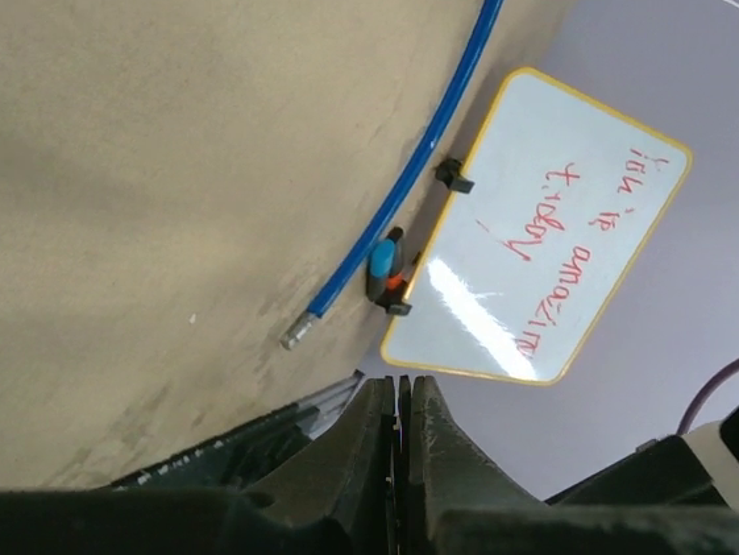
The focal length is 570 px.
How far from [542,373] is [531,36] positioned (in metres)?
0.41

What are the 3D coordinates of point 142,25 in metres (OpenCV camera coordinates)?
(-0.060, -0.067, 0.160)

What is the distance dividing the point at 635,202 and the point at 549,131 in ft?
0.52

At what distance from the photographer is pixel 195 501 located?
0.04 meters

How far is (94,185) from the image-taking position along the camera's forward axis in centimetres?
17.7

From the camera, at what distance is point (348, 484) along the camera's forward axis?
79 mm

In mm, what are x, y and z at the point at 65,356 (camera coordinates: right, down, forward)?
(-106, 28, 210)

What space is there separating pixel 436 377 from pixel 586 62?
0.51 metres

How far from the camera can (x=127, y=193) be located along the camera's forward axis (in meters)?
0.19

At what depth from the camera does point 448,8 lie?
35.2 cm

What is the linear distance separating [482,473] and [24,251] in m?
0.15

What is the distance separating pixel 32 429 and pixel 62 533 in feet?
0.70

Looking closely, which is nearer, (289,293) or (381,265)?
(289,293)

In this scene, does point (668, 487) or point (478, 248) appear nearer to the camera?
point (668, 487)

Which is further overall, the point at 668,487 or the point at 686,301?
the point at 686,301

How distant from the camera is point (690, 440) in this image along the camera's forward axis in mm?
207

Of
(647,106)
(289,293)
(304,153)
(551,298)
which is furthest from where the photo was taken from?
(647,106)

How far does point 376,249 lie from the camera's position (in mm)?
509

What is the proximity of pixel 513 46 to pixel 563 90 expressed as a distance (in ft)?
0.23

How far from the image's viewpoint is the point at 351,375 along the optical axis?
0.78 meters

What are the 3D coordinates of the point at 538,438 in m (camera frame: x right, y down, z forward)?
(0.240, 0.228, 0.777)

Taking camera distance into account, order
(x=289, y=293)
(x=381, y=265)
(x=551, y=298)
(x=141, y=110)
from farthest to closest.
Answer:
(x=551, y=298)
(x=381, y=265)
(x=289, y=293)
(x=141, y=110)

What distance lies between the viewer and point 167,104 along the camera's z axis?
7.28 inches
